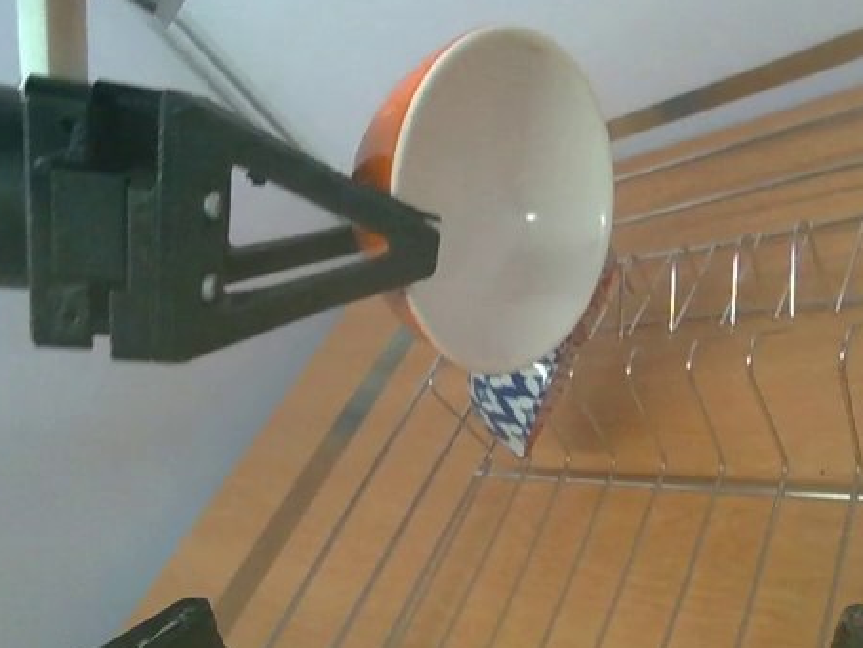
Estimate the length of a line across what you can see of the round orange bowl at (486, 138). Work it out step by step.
Physical span ~ 11.1 cm
Opposite edges: (450, 45), (538, 357)
Span in the image = sqrt((538 - 450)**2 + (357 - 45)**2) = 324 px
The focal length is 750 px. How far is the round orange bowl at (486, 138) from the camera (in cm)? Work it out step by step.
Distance from the camera = focal length * physical span / span in the image = 750 * 11.1 / 324 = 25.7 cm
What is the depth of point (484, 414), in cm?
36.7
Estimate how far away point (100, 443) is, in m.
0.698
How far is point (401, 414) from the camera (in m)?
0.593
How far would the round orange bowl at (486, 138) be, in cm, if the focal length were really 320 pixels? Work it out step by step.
Distance from the camera = focal length * physical span / span in the image = 320 * 11.1 / 324 = 11.0 cm
